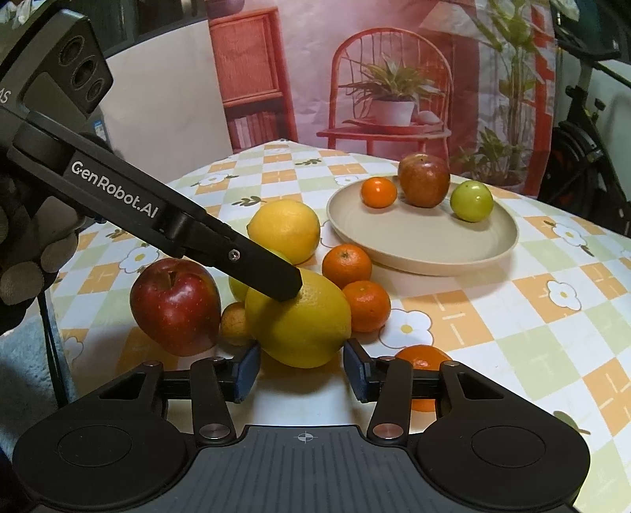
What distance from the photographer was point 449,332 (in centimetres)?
18.5

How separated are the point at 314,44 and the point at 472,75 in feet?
1.76

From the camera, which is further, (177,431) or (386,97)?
(386,97)

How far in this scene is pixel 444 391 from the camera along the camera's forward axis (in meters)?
0.07

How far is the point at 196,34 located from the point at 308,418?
1.31 m

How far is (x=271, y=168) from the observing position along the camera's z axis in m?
0.50

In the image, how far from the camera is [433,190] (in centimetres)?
28.9

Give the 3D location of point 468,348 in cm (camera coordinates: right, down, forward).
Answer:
(11.2, 4.9, 17.1)

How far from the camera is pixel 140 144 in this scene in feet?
3.59

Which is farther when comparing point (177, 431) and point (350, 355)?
point (350, 355)

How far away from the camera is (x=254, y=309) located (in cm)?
14.3

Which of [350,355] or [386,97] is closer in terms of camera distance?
[350,355]

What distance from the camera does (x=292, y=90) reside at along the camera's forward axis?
763 millimetres

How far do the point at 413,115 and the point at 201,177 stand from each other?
0.71 m

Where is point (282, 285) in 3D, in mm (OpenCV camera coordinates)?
(-9, 5, 140)

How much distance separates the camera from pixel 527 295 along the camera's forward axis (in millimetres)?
196

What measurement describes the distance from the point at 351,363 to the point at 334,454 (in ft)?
0.24

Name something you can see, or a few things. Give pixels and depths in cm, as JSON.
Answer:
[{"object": "yellow lemon", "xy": [300, 320], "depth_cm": 13.6}, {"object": "red apple", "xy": [176, 306], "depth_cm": 16.3}, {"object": "small tan fruit", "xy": [235, 324], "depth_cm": 18.5}]
